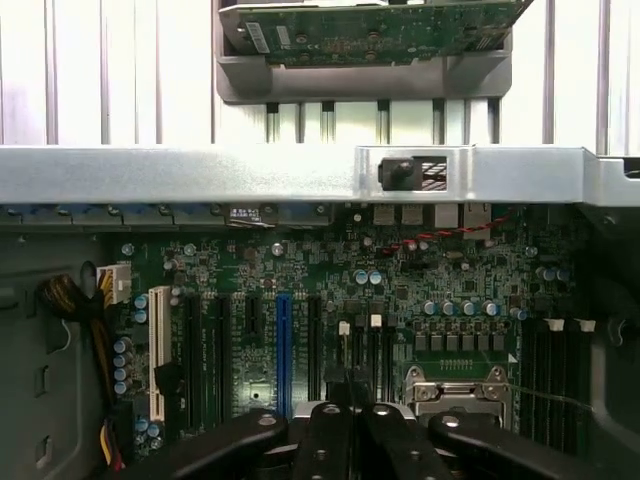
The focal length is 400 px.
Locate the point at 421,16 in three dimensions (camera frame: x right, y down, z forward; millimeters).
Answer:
(53, -117, 200)

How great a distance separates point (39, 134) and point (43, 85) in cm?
3.5

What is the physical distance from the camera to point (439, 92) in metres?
0.277

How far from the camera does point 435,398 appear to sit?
265 millimetres

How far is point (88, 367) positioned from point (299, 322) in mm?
137

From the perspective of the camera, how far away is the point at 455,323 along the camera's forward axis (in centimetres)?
26.7

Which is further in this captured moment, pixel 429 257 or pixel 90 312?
pixel 429 257

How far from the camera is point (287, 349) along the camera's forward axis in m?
0.262

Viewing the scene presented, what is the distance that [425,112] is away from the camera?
28.0 cm

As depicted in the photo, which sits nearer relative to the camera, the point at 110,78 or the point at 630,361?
the point at 630,361

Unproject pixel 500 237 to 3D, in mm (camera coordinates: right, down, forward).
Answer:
(123, -5, 267)

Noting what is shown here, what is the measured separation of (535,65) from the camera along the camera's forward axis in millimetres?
278

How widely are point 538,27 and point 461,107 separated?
7.7 centimetres

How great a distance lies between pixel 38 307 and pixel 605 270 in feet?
1.107

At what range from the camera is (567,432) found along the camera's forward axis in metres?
0.266

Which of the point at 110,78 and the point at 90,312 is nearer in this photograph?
the point at 90,312

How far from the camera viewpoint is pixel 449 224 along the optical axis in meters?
0.238
